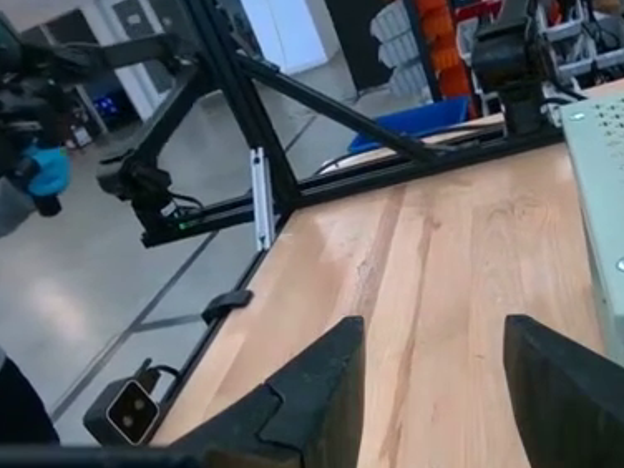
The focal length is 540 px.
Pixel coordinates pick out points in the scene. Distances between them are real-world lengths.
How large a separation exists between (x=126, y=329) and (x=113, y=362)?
0.880 ft

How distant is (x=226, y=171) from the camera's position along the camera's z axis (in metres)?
4.04

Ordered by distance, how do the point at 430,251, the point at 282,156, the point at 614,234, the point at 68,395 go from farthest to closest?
the point at 68,395 > the point at 282,156 > the point at 430,251 > the point at 614,234

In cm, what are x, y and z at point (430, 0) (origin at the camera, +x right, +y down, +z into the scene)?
(56.5, -110.2, 250.2)

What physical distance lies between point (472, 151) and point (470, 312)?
0.33 meters

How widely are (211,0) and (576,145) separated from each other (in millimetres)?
563

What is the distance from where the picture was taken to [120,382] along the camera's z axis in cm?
47.9

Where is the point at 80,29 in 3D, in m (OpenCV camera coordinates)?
(-2.075, -1.858, 5.198)

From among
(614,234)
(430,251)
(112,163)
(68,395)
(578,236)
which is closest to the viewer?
(614,234)

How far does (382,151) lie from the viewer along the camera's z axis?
857 millimetres

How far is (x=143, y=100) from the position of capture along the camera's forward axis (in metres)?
5.09

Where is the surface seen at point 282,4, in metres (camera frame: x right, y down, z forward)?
(-0.253, -2.146, 5.128)

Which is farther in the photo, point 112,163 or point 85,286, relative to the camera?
point 85,286

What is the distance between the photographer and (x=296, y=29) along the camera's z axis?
5.19 metres

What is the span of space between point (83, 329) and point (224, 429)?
10.565 feet

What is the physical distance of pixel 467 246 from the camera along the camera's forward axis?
0.54m

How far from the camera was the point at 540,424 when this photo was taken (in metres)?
0.08

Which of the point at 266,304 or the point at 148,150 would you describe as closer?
the point at 266,304

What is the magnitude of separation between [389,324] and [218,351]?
0.617 feet

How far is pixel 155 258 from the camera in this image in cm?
357.2

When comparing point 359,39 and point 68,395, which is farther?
point 359,39

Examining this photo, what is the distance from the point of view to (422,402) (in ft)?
1.26
